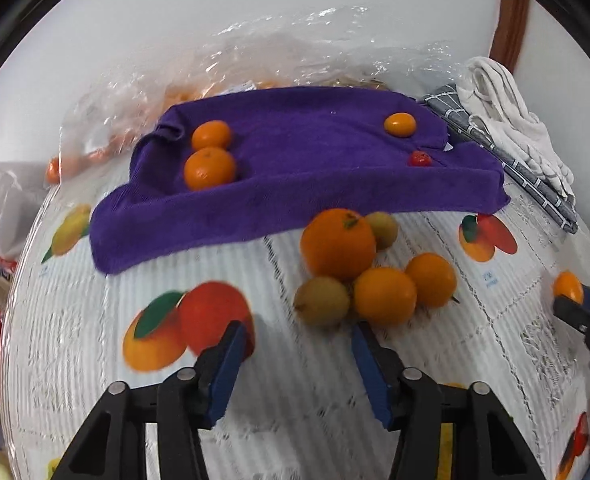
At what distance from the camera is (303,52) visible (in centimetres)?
29.5

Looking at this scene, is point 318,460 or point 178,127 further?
point 178,127

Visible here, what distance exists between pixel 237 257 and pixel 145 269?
0.067 meters

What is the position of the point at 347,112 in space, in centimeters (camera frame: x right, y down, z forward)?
(6.9, -17.2, 29.3)

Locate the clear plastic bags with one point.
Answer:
(150, 106)

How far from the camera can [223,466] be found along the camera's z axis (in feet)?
0.244

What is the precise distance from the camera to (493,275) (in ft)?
0.477

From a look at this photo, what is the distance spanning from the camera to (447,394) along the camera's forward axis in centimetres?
6.0

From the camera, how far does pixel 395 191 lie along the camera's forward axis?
0.164 metres

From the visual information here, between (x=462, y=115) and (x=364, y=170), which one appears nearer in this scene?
(x=364, y=170)

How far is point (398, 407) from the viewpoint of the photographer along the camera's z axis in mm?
59

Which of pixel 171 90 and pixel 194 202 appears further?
pixel 171 90

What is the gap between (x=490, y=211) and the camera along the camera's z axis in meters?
0.186

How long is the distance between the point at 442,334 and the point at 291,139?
0.722 feet

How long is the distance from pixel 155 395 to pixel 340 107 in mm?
347

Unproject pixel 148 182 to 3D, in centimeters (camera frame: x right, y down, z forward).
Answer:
(-11.0, -4.6, 15.8)

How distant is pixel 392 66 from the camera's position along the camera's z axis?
0.912 feet

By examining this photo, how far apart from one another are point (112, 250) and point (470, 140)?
17.84 inches
